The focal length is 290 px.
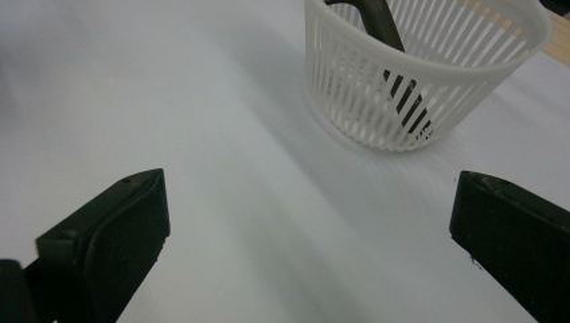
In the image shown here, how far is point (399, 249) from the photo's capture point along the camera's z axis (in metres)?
0.190

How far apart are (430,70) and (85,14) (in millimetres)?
344

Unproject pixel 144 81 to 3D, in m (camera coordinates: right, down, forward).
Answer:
(-0.126, -0.072, 0.262)

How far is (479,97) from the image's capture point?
0.167m

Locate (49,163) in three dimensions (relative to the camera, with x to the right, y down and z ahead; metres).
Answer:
(-0.184, 0.002, 0.227)

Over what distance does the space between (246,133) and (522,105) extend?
0.226m

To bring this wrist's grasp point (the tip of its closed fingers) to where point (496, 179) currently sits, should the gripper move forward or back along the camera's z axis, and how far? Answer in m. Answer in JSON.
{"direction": "back", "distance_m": 0.030}

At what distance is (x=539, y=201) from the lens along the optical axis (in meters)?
0.072

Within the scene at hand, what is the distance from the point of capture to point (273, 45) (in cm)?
27.8

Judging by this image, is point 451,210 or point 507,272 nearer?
point 507,272

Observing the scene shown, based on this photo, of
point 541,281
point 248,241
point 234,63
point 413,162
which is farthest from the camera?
point 234,63

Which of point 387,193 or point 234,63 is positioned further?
point 234,63

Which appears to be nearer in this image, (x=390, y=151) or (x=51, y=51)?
(x=390, y=151)

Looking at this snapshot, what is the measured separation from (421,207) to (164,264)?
0.177 m

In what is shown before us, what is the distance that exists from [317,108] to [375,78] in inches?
3.50

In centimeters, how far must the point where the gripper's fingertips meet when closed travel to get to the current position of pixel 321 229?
9.6

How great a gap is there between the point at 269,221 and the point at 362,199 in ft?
0.219

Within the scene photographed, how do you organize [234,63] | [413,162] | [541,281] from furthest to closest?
[234,63]
[413,162]
[541,281]

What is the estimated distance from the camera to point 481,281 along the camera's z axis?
7.09 inches

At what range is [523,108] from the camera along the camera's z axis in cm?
23.6

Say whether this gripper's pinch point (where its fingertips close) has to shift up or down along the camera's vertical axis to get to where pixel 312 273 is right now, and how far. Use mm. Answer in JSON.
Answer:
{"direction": "down", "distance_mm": 65}

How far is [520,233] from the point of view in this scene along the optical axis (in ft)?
0.229

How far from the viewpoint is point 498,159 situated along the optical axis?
21.6cm

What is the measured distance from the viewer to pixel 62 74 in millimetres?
268

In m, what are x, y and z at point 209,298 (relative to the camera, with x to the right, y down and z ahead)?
(-0.047, 0.085, 0.181)

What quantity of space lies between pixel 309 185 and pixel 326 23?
10.7cm

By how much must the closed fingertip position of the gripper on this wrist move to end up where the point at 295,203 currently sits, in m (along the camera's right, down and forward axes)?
(-0.001, 0.024, 0.094)
